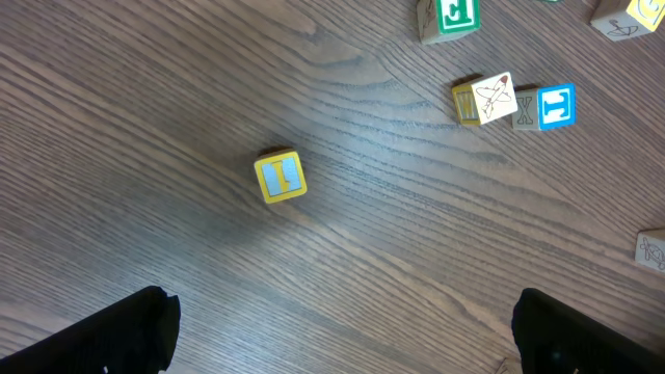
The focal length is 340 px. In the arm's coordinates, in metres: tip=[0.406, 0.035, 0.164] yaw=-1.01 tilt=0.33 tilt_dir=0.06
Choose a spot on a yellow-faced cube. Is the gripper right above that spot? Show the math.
Yellow-faced cube: pixel (277, 167)
Where the gripper would land: (297, 195)
Gap right in the picture ≈ -0.014 m
Gap up in the picture ≈ 0.025 m
Picture right, in the arm's axes = (cos(yaw), sin(yaw)) = (cos(-1.01), sin(-1.01)) = (0.532, -0.847)
Picture up, in the arm's axes = (-sin(yaw), cos(yaw)) = (0.847, 0.532)
Move = gap right × picture right + gap up × picture up = -0.014 × (0.532, -0.847) + 0.025 × (0.847, 0.532) = (0.014, 0.025) m
New position = tip + move = (0.406, 0.035) + (0.014, 0.025) = (0.420, 0.060) m
Distance to move = √(0.014² + 0.025²) = 0.029 m
Lined up (within 0.02 m)? 0.029 ≥ 0.02, so no
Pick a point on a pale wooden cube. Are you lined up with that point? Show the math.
Pale wooden cube: pixel (649, 248)
Where the gripper would land: (297, 195)
Gap right in the picture ≈ 0.317 m
Gap up in the picture ≈ -0.053 m
Picture right, in the arm's axes = (cos(yaw), sin(yaw)) = (cos(-1.01), sin(-1.01)) = (0.532, -0.847)
Picture up, in the arm's axes = (-sin(yaw), cos(yaw)) = (0.847, 0.532)
Move = gap right × picture right + gap up × picture up = 0.317 × (0.532, -0.847) + (-0.053) × (0.847, 0.532) = (0.124, -0.297) m
New position = tip + move = (0.406, 0.035) + (0.124, -0.297) = (0.530, -0.262) m
Distance to move = √(0.124² + (-0.297)²) = 0.322 m
Lined up (within 0.02 m)? 0.322 ≥ 0.02, so no
